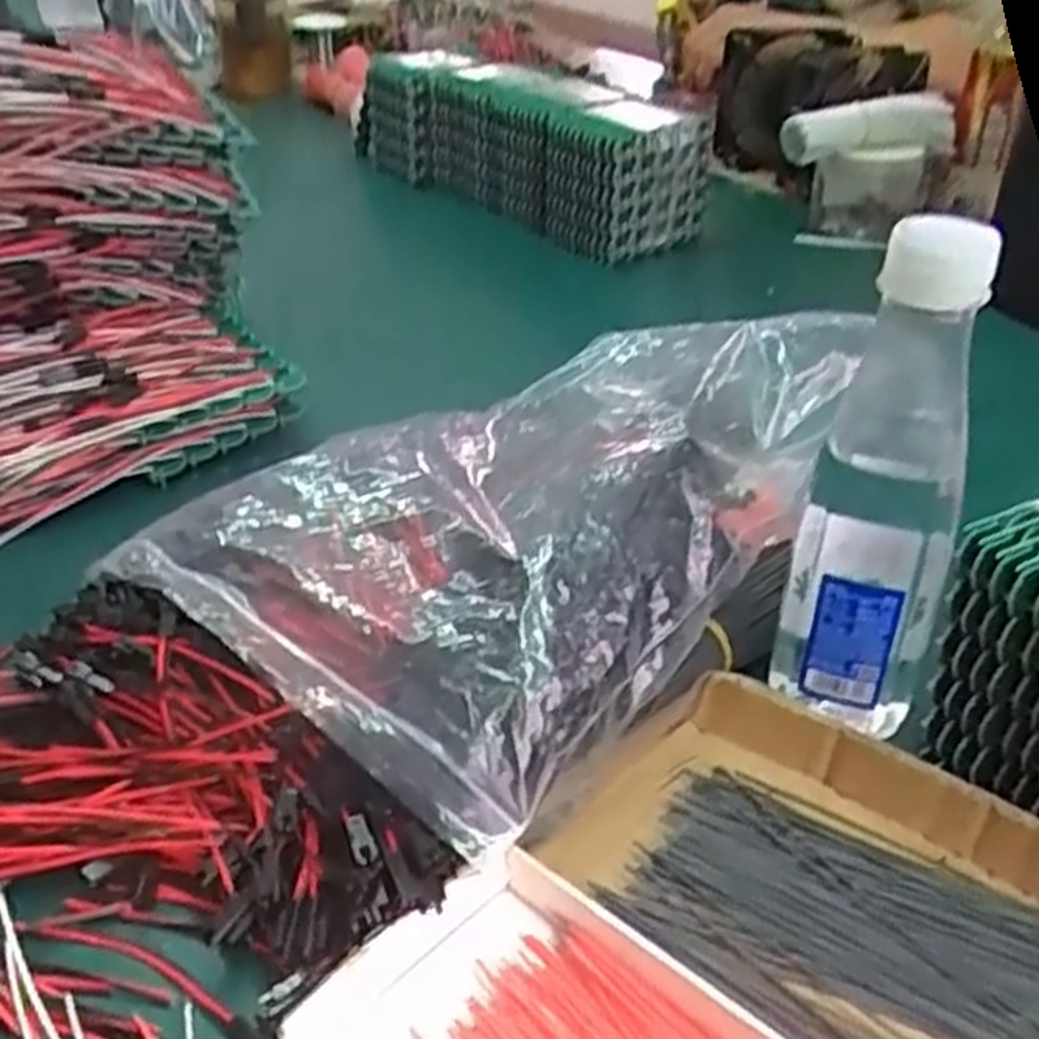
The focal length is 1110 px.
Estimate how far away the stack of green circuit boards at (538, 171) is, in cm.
95.9
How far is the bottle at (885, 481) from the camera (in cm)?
38.5
